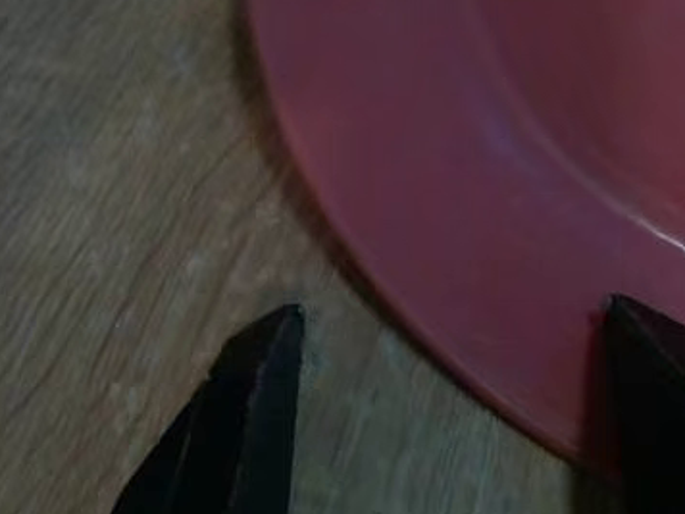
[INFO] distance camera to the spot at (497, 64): 11.6 cm
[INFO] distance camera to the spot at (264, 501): 8.6 cm
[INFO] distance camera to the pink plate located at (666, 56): 11.2 cm
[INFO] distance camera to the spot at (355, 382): 10.9 cm
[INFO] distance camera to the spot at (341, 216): 10.5 cm
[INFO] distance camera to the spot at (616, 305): 9.8 cm
